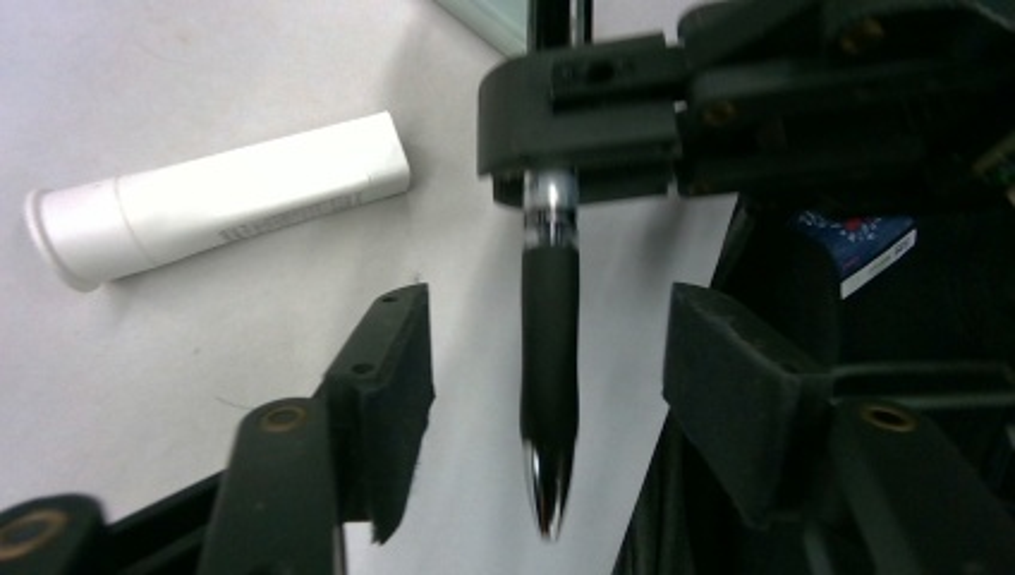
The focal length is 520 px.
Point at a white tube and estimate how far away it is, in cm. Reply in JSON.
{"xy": [118, 226], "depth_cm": 12.6}
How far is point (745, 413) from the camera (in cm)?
7.4
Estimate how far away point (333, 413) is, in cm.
7.1
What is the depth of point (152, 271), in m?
0.148
